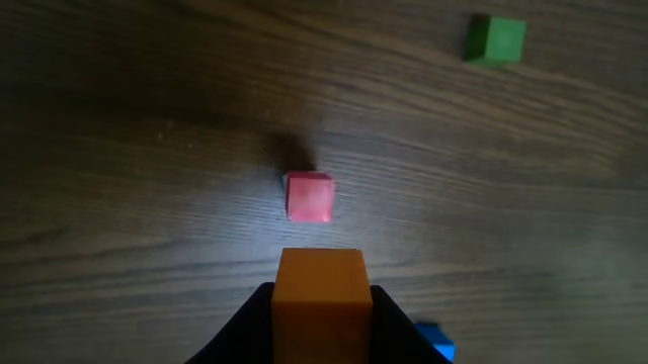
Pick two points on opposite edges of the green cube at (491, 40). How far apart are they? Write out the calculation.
Actual size ≈ 3.6 cm
Edges: (467, 37), (522, 46)
Size in the image = √((522 - 467)² + (46 - 37)²) = 56 px
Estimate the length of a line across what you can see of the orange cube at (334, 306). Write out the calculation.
Actual size ≈ 2.4 cm
Edges: (271, 306), (372, 306)
Size in the image = 372 - 271 = 101 px
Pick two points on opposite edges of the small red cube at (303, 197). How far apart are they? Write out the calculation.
Actual size ≈ 2.7 cm
Edges: (287, 197), (333, 197)
Size in the image = 333 - 287 = 46 px
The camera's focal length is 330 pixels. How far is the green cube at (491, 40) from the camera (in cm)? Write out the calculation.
Depth = focal length · actual size / size in the image = 330 · 3.6 / 56 = 21.2 cm
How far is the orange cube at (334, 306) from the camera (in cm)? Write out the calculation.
Depth = focal length · actual size / size in the image = 330 · 2.4 / 101 = 7.8 cm
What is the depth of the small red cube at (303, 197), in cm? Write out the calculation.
Depth = focal length · actual size / size in the image = 330 · 2.7 / 46 = 19.4 cm
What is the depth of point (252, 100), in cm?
22.4
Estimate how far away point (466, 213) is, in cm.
26.7
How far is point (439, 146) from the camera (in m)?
0.253
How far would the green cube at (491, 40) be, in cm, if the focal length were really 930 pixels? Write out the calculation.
Depth = focal length · actual size / size in the image = 930 · 3.6 / 56 = 59.8 cm
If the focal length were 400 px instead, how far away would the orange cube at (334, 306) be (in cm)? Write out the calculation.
Depth = focal length · actual size / size in the image = 400 · 2.4 / 101 = 9.5 cm
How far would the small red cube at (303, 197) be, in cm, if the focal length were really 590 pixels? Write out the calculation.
Depth = focal length · actual size / size in the image = 590 · 2.7 / 46 = 34.6 cm
